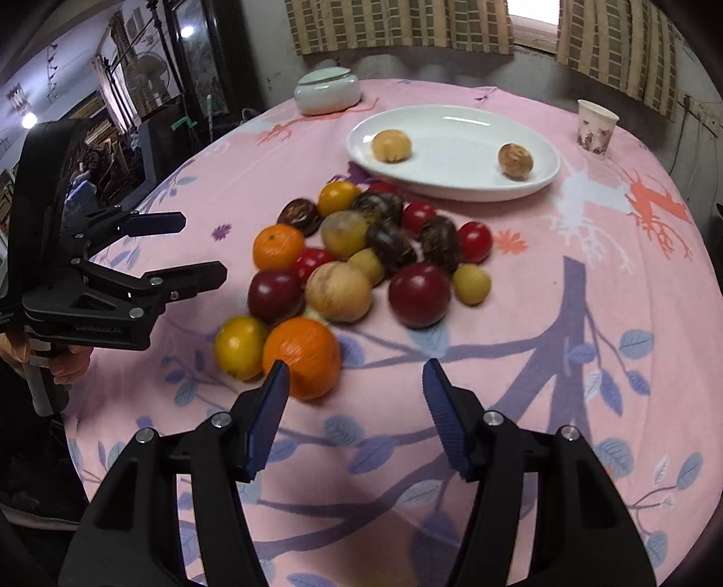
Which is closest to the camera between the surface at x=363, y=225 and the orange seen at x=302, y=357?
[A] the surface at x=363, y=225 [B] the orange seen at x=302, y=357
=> B
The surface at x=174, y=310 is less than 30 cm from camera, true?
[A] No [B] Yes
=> B
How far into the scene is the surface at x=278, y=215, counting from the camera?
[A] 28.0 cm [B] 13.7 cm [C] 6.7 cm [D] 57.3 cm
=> A
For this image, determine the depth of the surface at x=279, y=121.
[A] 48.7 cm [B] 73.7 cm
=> A
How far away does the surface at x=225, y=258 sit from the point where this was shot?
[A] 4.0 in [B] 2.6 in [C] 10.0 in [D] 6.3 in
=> C
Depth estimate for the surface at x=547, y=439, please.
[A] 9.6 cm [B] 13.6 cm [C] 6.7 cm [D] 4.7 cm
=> C
